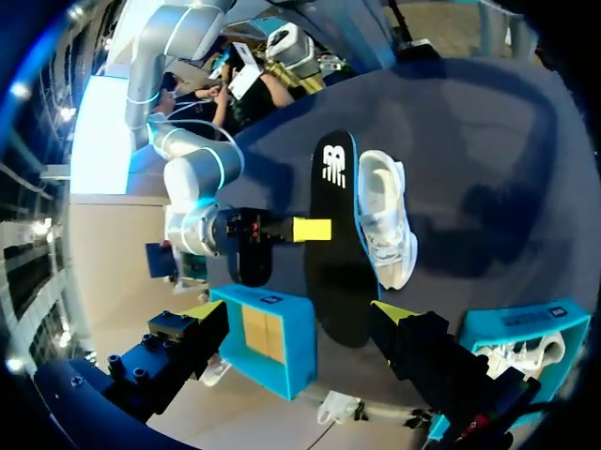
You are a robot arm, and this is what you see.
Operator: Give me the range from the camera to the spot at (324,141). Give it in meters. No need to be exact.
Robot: 0.23 m
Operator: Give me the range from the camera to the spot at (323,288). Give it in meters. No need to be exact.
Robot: 0.22 m
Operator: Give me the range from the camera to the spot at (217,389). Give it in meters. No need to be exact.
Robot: 1.47 m
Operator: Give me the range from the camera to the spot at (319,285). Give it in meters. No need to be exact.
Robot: 0.22 m
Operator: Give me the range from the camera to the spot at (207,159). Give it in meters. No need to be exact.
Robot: 0.34 m
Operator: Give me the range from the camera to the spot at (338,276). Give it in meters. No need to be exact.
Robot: 0.21 m
